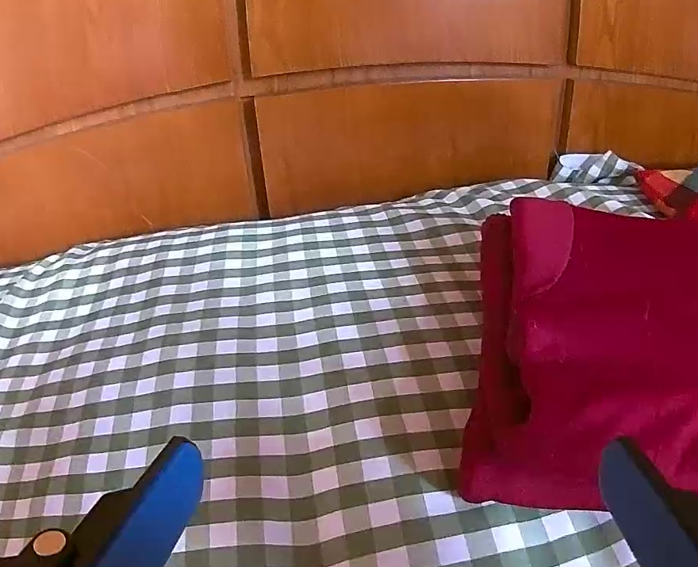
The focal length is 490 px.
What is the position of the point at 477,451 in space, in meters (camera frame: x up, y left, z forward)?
(-0.085, -0.064, 0.229)

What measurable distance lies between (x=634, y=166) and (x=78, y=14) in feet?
2.175

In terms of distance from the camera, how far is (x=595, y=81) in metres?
0.527

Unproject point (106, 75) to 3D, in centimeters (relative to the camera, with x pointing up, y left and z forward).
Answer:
(22.4, 26.6, 44.4)

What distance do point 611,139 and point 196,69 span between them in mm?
534

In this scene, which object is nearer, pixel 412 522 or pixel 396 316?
pixel 412 522

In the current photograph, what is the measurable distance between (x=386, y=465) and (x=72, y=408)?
0.225 metres

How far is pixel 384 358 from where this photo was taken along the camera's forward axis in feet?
1.056

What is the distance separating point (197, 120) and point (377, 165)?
21.2cm

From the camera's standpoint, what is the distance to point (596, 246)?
306 mm

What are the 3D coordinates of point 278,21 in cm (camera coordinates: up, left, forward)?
(27.1, 7.8, 44.8)

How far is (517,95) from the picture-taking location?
0.528 m

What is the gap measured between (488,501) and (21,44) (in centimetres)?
60.5

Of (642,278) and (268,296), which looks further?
(268,296)

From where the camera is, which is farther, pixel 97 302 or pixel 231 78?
pixel 231 78

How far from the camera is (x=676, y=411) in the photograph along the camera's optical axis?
196 mm

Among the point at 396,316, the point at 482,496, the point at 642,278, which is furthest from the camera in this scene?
the point at 396,316

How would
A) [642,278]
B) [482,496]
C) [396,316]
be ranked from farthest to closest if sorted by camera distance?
[396,316], [642,278], [482,496]

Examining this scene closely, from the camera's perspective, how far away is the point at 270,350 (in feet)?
1.107

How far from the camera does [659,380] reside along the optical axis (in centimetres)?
21.1

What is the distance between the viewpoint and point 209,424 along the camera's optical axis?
0.285m

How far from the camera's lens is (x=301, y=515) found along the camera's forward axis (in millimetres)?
233

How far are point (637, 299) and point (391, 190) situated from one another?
356 mm
